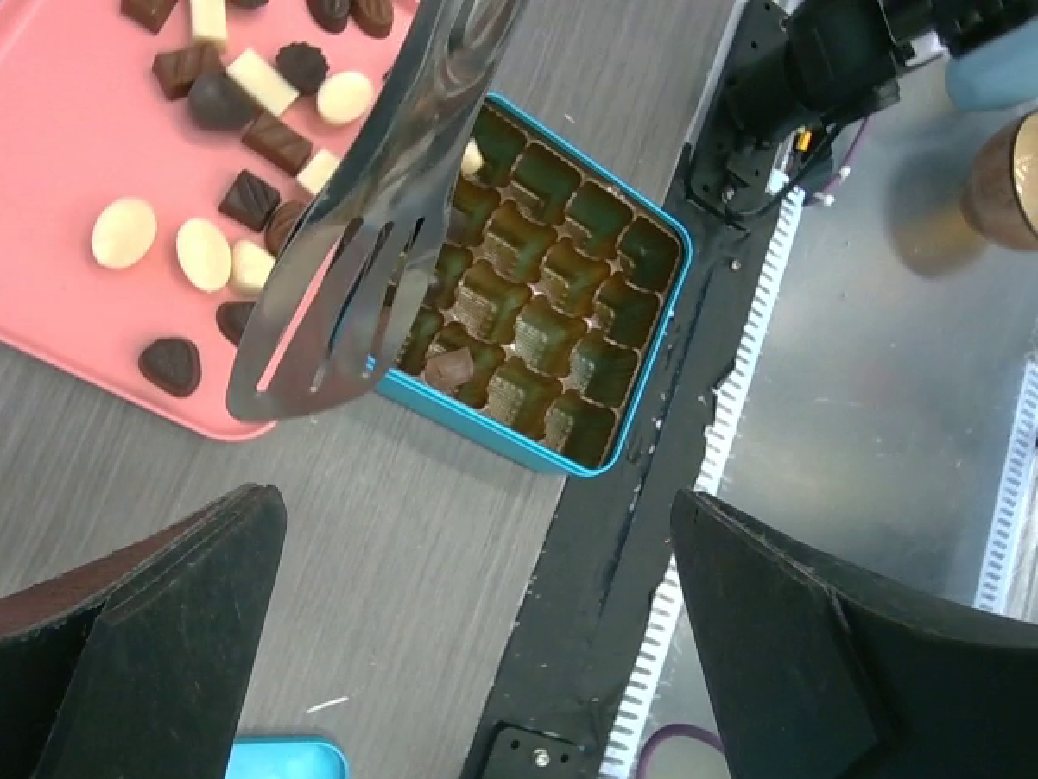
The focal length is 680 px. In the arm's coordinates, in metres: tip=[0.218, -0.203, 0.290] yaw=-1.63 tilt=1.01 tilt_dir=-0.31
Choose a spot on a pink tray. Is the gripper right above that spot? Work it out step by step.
Pink tray: pixel (57, 125)
Going straight down, the gripper lands at: (306, 484)
Error right in the picture ≈ -0.135 m
Error up in the picture ≈ 0.189 m
Picture right, in the arm's axes = (cos(yaw), sin(yaw)) = (cos(-1.63), sin(-1.63)) = (-0.059, -0.998)
Picture up, in the arm's axes = (-sin(yaw), cos(yaw)) = (0.998, -0.059)
Move = error right × picture right + error up × picture up = -0.135 × (-0.059, -0.998) + 0.189 × (0.998, -0.059) = (0.197, 0.124) m
Goal = tip + move = (0.218, -0.203) + (0.197, 0.124) = (0.415, -0.079) m
Distance to move = √(0.197² + 0.124²) = 0.233 m
Lined up (within 0.02 m)? 0.233 ≥ 0.02, so no
